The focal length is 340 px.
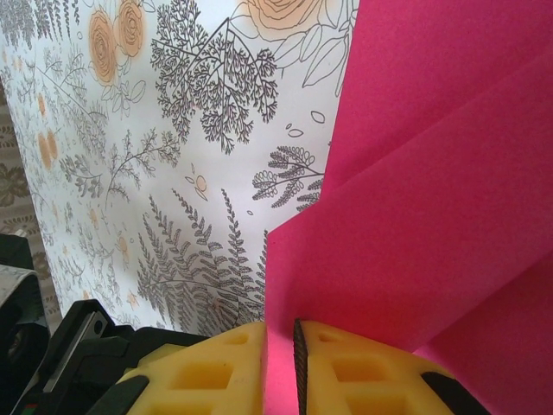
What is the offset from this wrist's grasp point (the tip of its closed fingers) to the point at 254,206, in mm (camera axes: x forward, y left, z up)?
(37, 11, 36)

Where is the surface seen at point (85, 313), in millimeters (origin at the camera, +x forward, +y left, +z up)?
(155, 90, -49)

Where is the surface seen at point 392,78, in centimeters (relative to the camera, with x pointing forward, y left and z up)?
(7.9, -2.7, 3.1)

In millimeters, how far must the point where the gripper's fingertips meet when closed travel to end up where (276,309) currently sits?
7

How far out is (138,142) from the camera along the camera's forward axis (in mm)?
189

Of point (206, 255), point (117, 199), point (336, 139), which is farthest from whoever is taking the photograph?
point (117, 199)

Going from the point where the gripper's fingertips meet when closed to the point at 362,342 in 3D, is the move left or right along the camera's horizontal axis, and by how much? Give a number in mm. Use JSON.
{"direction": "right", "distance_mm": 17}

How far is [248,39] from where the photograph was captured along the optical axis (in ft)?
0.372

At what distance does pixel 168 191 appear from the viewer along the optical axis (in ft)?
0.583

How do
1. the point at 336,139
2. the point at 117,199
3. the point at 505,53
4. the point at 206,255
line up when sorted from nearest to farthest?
the point at 505,53, the point at 336,139, the point at 206,255, the point at 117,199

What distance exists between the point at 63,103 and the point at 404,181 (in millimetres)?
298

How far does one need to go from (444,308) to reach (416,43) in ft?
0.189

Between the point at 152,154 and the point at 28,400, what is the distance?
117 mm

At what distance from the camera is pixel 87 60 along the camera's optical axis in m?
0.217

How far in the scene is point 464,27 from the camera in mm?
67

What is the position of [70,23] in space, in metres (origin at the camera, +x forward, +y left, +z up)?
(0.224, 0.140, 0.123)

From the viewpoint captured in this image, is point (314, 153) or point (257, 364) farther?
point (314, 153)

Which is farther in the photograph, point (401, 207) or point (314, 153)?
point (314, 153)

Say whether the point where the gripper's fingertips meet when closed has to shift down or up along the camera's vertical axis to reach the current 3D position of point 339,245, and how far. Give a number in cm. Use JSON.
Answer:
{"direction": "up", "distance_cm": 2.7}

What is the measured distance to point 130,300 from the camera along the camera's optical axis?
0.849 feet

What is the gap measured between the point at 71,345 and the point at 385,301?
0.451ft

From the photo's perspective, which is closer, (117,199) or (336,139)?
(336,139)

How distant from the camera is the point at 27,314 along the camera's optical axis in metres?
0.106

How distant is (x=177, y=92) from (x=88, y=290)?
28.5 cm

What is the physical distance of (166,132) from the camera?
166 mm

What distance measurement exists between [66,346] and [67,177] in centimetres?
21.8

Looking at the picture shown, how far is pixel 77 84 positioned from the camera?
24.0 cm
